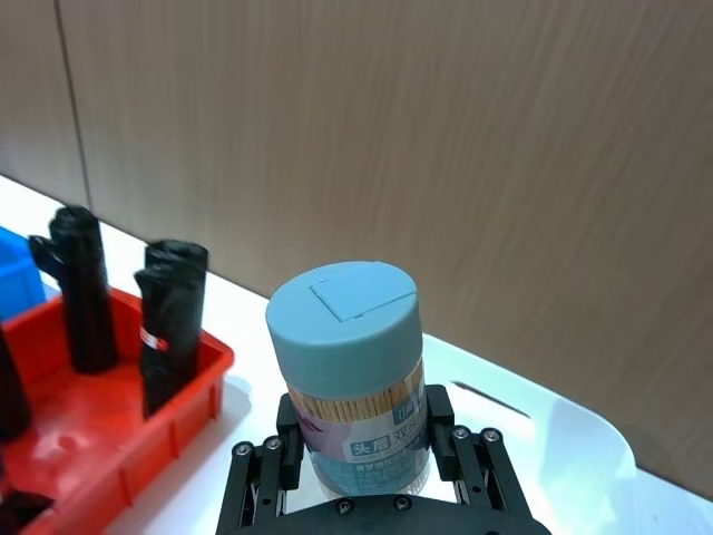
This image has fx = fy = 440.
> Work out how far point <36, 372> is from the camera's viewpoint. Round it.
15 in.
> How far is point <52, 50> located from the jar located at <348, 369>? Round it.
26 in.
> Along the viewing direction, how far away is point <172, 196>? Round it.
22 in.
